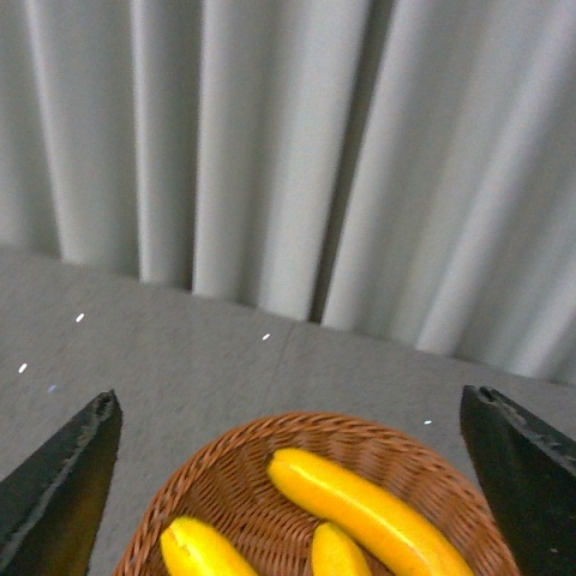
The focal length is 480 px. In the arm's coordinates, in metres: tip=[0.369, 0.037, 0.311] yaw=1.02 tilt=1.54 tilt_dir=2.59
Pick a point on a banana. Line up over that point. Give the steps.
Banana: pixel (333, 492)
Spot straight below the gripper: below the picture
Error right in the picture ≈ 0.081 m
Error up in the picture ≈ 0.149 m
Picture right, in the arm's axes = (cos(yaw), sin(yaw)) = (cos(1.02), sin(1.02)) = (0.523, 0.852)
Picture up, in the arm's axes = (-sin(yaw), cos(yaw)) = (-0.852, 0.523)
Move = error right · picture right + error up · picture up = 0.081 · (0.523, 0.852) + 0.149 · (-0.852, 0.523) = (-0.085, 0.147) m
Target = tip + move = (0.369, 0.037) + (-0.085, 0.147) = (0.284, 0.184) m
Distance to move = √((-0.085)² + 0.147²) = 0.170 m
Lined up already (within 0.02 m)? 0.170 ≥ 0.02, so no
